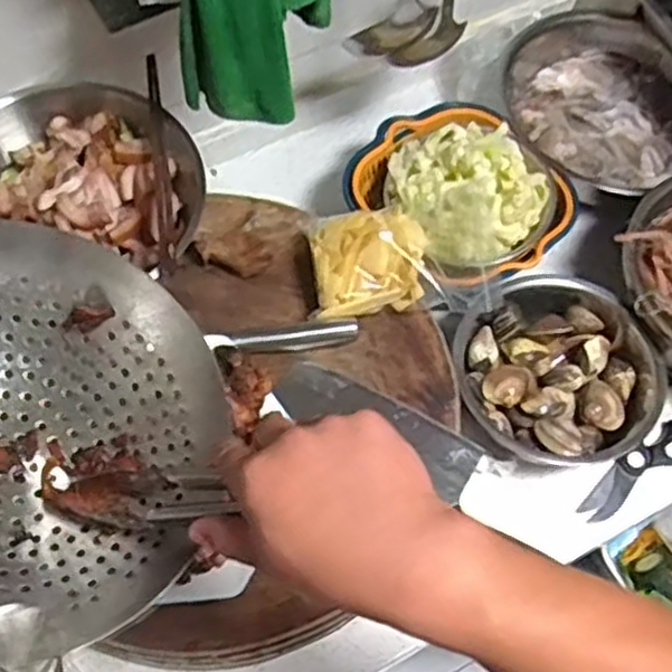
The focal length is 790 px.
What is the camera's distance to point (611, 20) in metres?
1.022

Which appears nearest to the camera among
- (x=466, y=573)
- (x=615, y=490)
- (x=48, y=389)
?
(x=466, y=573)

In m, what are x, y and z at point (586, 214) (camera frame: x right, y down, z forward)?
(0.277, -0.130, 0.930)

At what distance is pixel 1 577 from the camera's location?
49.1 cm

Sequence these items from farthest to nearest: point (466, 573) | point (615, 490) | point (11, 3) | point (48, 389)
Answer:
point (615, 490)
point (11, 3)
point (48, 389)
point (466, 573)

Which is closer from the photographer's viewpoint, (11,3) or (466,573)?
(466,573)

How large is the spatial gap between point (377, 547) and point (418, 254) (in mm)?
464

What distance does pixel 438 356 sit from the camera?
76.4 centimetres

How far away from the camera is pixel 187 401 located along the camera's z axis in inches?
21.45

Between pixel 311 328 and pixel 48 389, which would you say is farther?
pixel 311 328

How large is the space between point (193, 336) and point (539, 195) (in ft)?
1.442

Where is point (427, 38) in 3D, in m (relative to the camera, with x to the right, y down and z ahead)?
(0.086, -0.280, 0.821)

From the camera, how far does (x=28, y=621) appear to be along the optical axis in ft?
1.439

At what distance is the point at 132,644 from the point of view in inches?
24.43

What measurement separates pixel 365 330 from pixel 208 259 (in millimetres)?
166

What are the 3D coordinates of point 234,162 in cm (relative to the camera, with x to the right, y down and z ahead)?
(-12.3, -20.0, 97.7)

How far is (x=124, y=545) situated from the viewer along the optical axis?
1.689ft

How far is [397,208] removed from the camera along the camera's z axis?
2.662ft

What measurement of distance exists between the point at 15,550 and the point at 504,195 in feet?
1.901

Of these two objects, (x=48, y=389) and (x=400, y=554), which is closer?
(x=400, y=554)

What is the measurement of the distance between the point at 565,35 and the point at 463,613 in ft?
2.869

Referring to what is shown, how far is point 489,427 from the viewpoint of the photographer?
750 mm

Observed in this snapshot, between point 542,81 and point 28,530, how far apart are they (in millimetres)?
796
